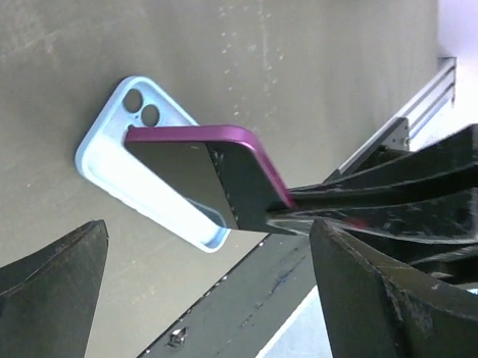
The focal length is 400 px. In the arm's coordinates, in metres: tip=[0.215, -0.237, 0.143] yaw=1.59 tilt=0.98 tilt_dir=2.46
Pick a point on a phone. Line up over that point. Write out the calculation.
Phone: pixel (218, 165)
Where the gripper would land: (61, 182)
Gap right in the picture ≈ 0.041 m
Gap up in the picture ≈ 0.016 m
Picture right, in the arm's axes = (cos(yaw), sin(yaw)) = (cos(1.59), sin(1.59)) = (-0.019, 1.000)
Picture up, in the arm's axes = (-sin(yaw), cos(yaw)) = (-1.000, -0.019)
Move = gap right · picture right + gap up · picture up = 0.041 · (-0.019, 1.000) + 0.016 · (-1.000, -0.019) = (-0.017, 0.041) m
New position = tip + move = (0.215, -0.237) + (-0.017, 0.041) = (0.198, -0.196) m
Distance to move = √((-0.017)² + 0.041²) = 0.044 m
Lined up before moving (within 0.02 m)? 0.044 ≥ 0.02, so no
